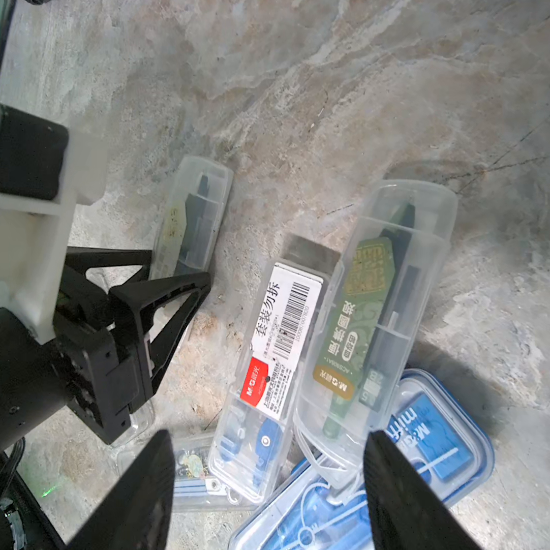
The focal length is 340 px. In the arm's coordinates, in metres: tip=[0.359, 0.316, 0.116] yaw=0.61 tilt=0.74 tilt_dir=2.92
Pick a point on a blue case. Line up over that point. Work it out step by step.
Blue case: pixel (300, 529)
Spot straight below the gripper: (351, 379)
Error right in the picture ~ -0.031 m
Error up in the picture ~ -0.079 m
Picture right, in the arm's axes = (cos(yaw), sin(yaw)) = (cos(0.61), sin(0.61)) = (0.820, 0.573)
Picture up, in the arm's axes = (-sin(yaw), cos(yaw)) = (-0.573, 0.820)
Move = error right * picture right + error up * picture up = -0.031 * (0.820, 0.573) + (-0.079) * (-0.573, 0.820) = (0.020, -0.083) m
Target = tip + move = (0.359, 0.316) + (0.020, -0.083) = (0.379, 0.233) m
Distance to move = sqrt(0.020**2 + (-0.083)**2) = 0.085 m
Lined up to begin with (within 0.02 m)? 0.085 >= 0.02, so no
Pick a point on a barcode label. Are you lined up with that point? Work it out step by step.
Barcode label: pixel (293, 292)
Spot straight below the gripper: (351, 379)
Error right in the picture ~ -0.037 m
Error up in the picture ~ 0.038 m
Picture right, in the arm's axes = (cos(yaw), sin(yaw)) = (cos(0.61), sin(0.61)) = (0.820, 0.573)
Picture up, in the arm's axes = (-sin(yaw), cos(yaw)) = (-0.573, 0.820)
Move = error right * picture right + error up * picture up = -0.037 * (0.820, 0.573) + 0.038 * (-0.573, 0.820) = (-0.052, 0.010) m
Target = tip + move = (0.359, 0.316) + (-0.052, 0.010) = (0.307, 0.326) m
Distance to move = sqrt((-0.052)**2 + 0.010**2) = 0.053 m
Lined up (within 0.02 m)? 0.053 >= 0.02, so no
